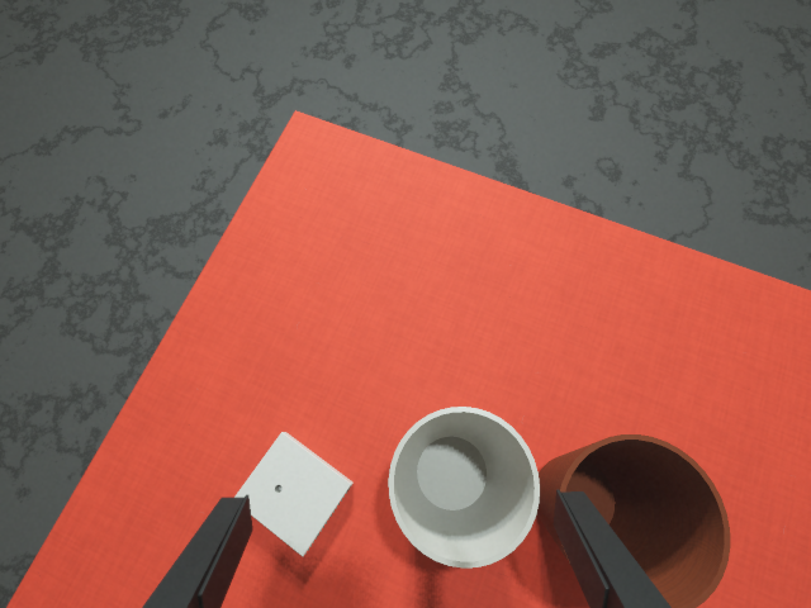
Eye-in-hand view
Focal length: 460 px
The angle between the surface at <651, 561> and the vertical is 7 deg.
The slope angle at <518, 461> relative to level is 83 deg.
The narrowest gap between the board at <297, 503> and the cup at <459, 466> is 4.5 cm.
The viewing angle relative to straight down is 17 deg.
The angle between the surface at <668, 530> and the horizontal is 83 deg.
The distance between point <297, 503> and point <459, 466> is 12.5 cm.
